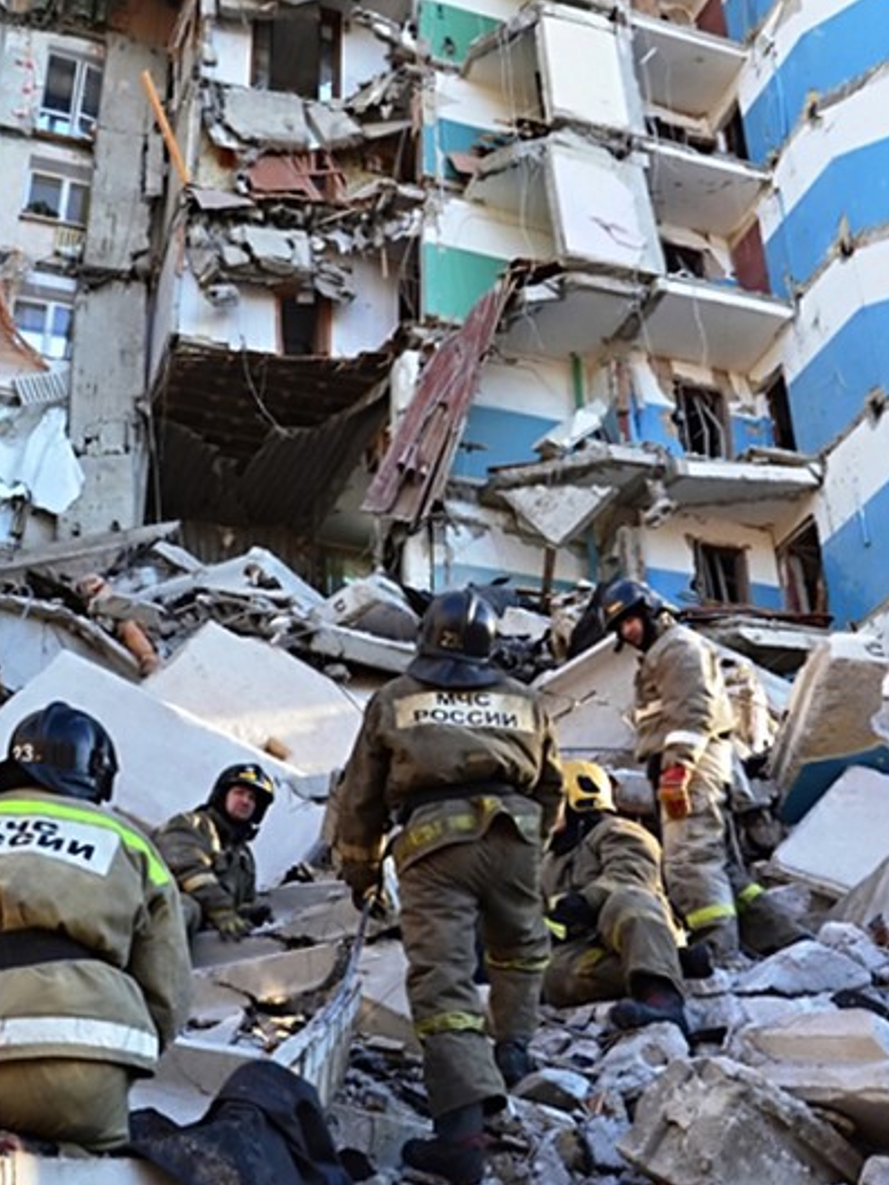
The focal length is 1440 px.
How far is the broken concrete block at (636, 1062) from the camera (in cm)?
491.8
